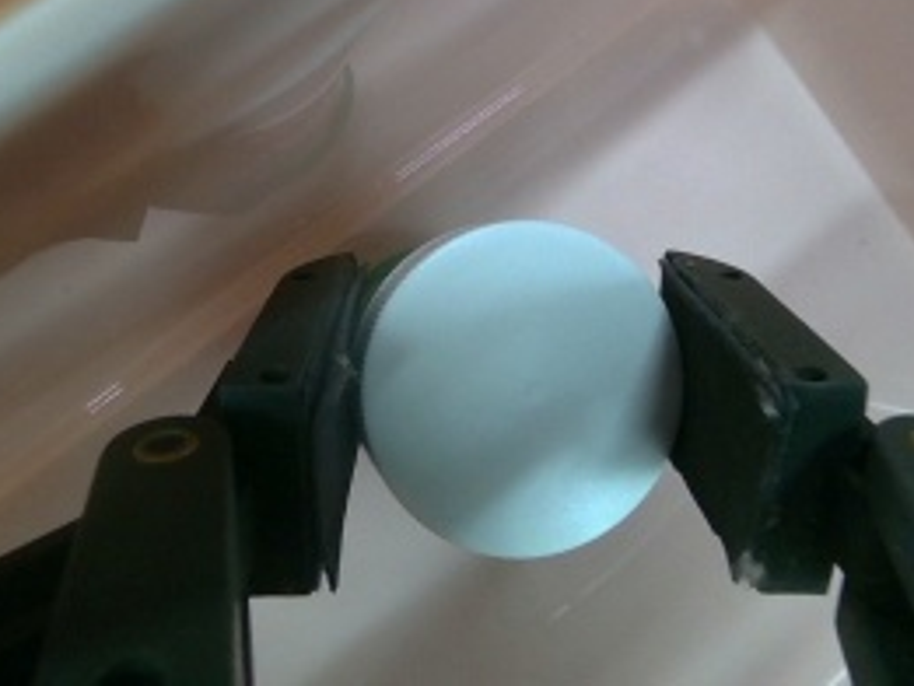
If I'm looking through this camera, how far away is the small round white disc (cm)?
7.6cm

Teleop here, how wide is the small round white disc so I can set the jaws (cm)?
3.4cm

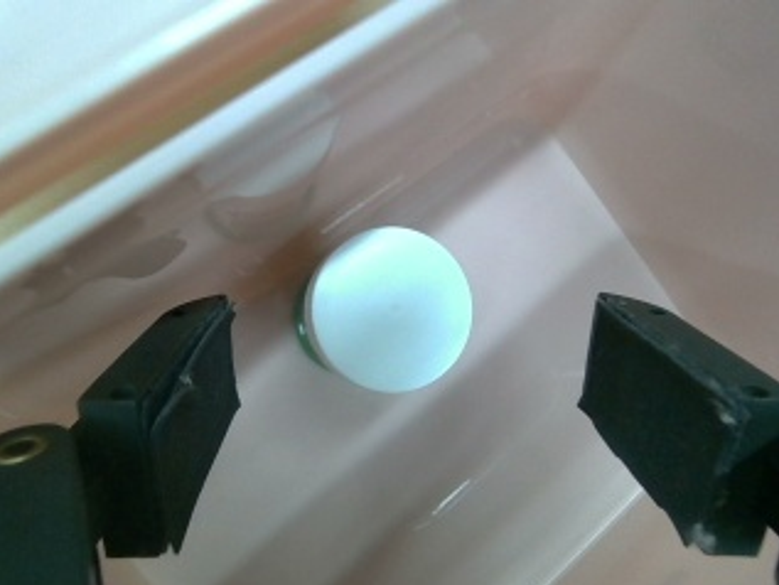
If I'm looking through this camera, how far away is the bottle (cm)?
12.6cm

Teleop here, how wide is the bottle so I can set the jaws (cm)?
4.0cm

